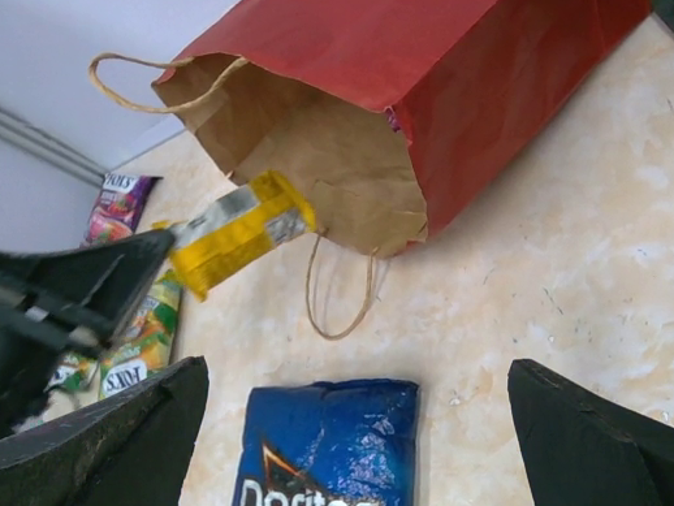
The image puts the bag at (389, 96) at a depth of 0.249 m.
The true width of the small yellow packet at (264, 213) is 0.052 m.
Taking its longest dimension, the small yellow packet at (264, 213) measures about 0.111 m.
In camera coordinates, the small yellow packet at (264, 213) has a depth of 0.382 m.
